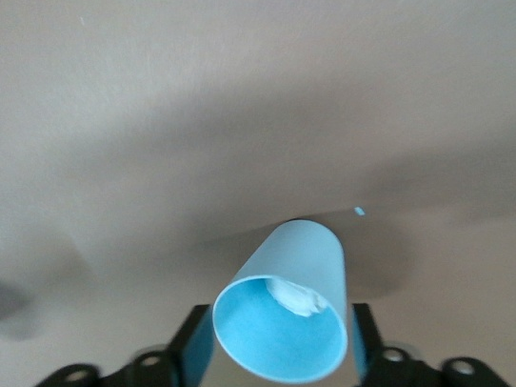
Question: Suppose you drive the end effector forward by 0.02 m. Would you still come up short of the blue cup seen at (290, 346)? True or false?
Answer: True

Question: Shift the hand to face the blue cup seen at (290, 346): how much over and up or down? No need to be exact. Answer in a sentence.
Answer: In the wrist camera view, aligning the jaws with the blue cup seen at (290, 346) takes a move of 0.00 m right and 0.04 m down.

